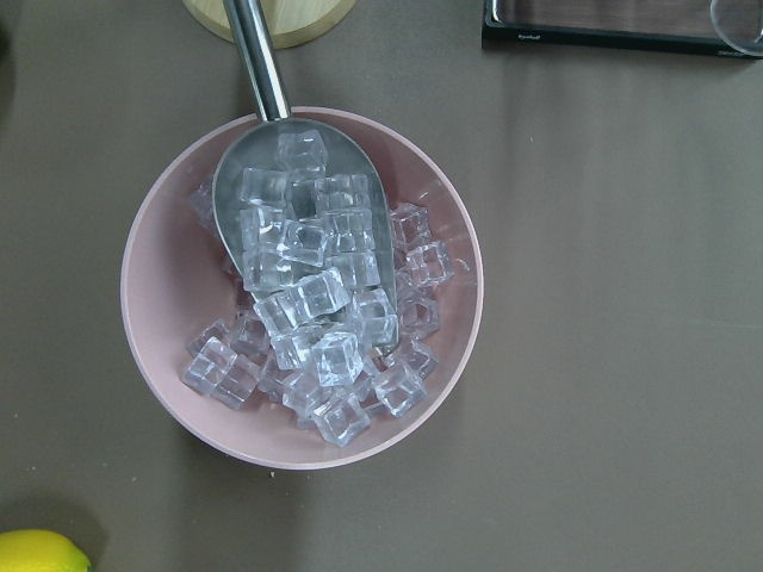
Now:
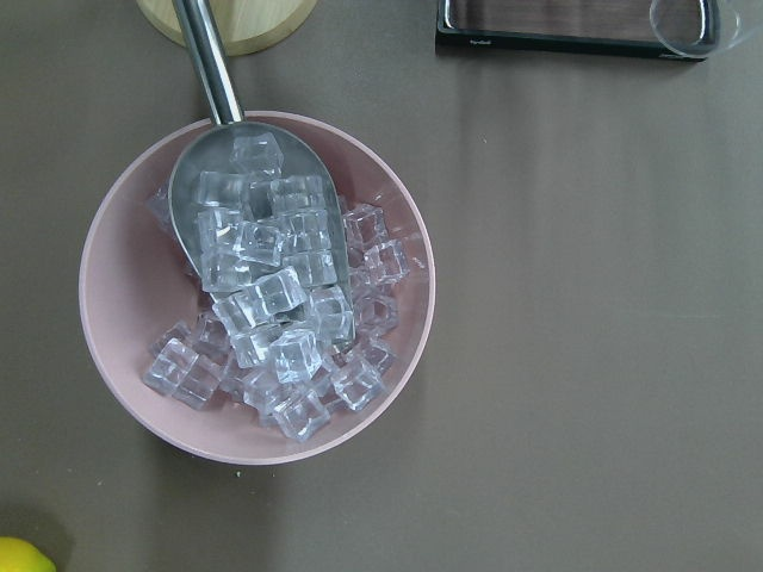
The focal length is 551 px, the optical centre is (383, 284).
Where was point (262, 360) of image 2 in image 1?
[303, 362]
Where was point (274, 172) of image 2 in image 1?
[319, 170]
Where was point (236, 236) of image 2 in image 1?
[280, 235]
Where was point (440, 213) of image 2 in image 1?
[483, 214]
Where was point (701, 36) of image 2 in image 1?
[761, 32]
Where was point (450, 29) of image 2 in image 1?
[497, 22]
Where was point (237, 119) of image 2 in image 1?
[284, 116]
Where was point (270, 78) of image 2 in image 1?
[311, 72]
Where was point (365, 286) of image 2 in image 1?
[407, 288]
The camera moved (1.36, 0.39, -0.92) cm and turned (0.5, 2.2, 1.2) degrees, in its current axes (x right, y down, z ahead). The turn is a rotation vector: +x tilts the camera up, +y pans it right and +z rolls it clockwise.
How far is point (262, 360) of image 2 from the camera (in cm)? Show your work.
Match in image 1: (303, 362)
Lens distortion: small
Corrected for the turn = (303, 362) rotated by (-0.5, -2.2, -1.2) degrees = (283, 369)
Parallax in x = 283 - 262 = 21 px
Pixels from centre = 283 - 383 = -100 px
Depth = (focal length · move right - pixels from centre · move ahead) / parallax = (551 · 1.36 - (-100) · (-0.92)) / 21 = (749.36 - 92) / 21 = 657.36 / 21 = 31.3 cm
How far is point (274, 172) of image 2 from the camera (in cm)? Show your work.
Match in image 1: (319, 170)
Lens distortion: small
Corrected for the turn = (319, 170) rotated by (-0.5, -2.2, -1.2) degrees = (295, 176)
Parallax in x = 295 - 274 = 21 px
Pixels from centre = 295 - 383 = -88 px
Depth = (focal length · move right - pixels from centre · move ahead) / parallax = (551 · 1.36 - (-88) · (-0.92)) / 21 = (749.36 - 80.96) / 21 = 668.4 / 21 = 31.8 cm
